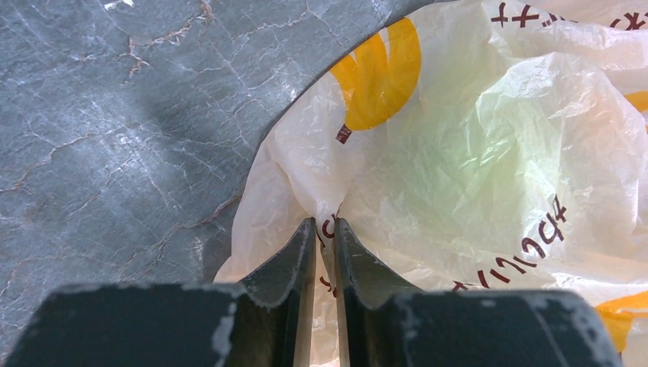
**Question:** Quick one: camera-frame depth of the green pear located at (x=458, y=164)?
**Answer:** 17.3 centimetres

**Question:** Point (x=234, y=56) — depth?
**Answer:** 13.1 centimetres

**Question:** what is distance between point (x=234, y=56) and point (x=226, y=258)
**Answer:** 9.1 centimetres

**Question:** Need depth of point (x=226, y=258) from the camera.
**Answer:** 15.8 centimetres

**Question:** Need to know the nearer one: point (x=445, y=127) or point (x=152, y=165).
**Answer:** point (x=152, y=165)

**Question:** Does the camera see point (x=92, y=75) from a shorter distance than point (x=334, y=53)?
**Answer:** yes

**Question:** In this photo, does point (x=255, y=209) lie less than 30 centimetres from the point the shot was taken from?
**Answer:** yes

